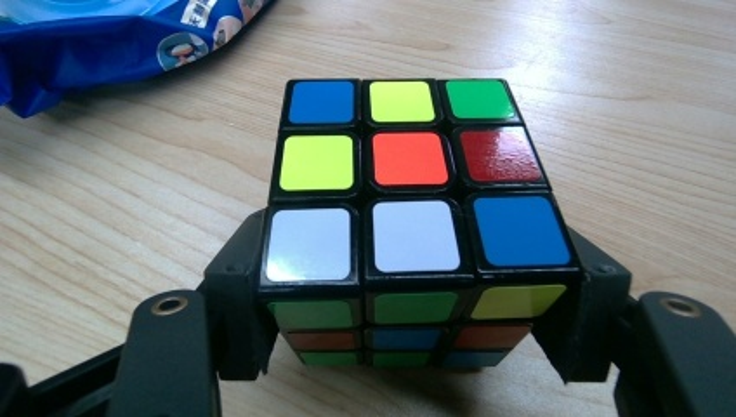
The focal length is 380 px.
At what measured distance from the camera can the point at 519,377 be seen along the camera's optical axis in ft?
0.357

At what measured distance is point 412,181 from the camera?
7.2 centimetres

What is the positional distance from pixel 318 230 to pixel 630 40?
22.7 centimetres

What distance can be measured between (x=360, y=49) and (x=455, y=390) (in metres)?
0.162

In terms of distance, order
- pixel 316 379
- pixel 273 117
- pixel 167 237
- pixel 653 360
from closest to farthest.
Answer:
pixel 653 360, pixel 316 379, pixel 167 237, pixel 273 117

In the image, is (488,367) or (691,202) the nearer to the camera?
(488,367)

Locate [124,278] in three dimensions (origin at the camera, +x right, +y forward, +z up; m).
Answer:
(-0.079, 0.122, -0.023)

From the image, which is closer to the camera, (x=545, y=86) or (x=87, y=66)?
(x=87, y=66)

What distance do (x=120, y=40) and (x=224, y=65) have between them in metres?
0.045

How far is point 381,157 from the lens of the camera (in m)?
0.075

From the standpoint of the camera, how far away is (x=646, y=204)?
144 millimetres

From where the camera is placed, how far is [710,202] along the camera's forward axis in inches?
5.72

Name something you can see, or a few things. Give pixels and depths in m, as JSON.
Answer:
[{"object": "cube", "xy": [408, 193], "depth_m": 0.070}]

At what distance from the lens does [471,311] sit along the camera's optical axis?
0.223 ft

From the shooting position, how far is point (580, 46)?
201 millimetres

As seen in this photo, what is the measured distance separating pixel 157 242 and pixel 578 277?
0.127m

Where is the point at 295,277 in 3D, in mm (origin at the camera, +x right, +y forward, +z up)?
(-12, 62, -11)

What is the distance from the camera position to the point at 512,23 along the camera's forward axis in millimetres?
211
